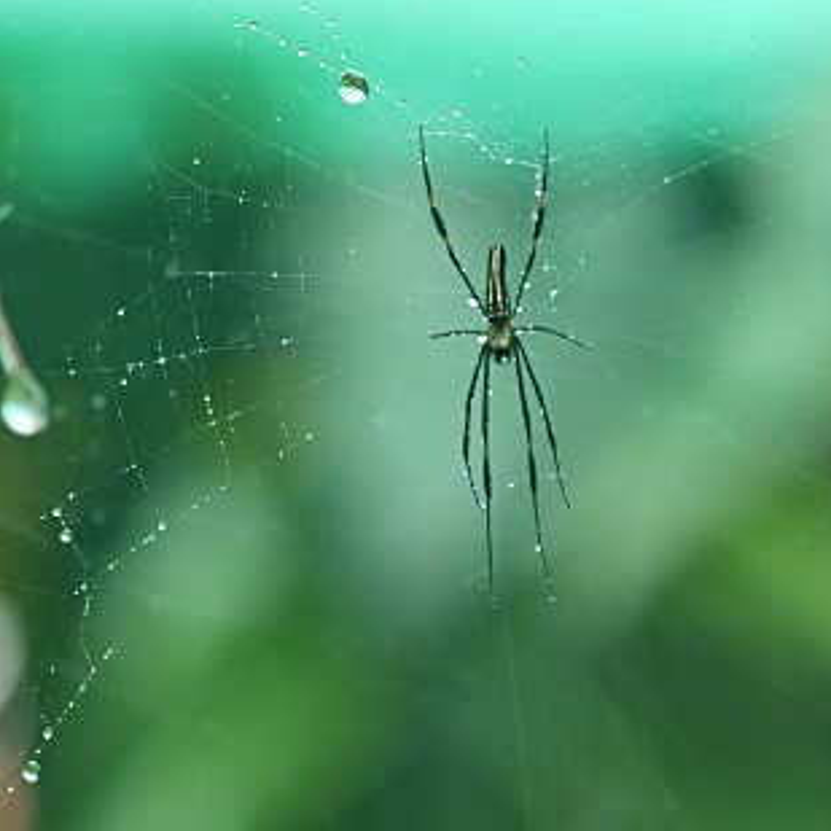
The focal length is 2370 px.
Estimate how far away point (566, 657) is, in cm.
54.5
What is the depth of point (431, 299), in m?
0.528
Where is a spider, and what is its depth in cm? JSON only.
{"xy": [501, 353], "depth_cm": 52.3}
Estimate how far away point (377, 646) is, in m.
0.542
